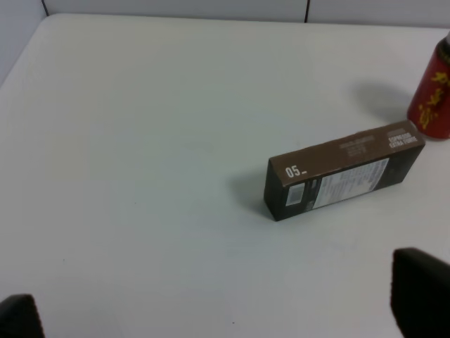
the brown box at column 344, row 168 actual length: 0.159 meters.
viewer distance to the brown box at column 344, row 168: 0.387 meters.
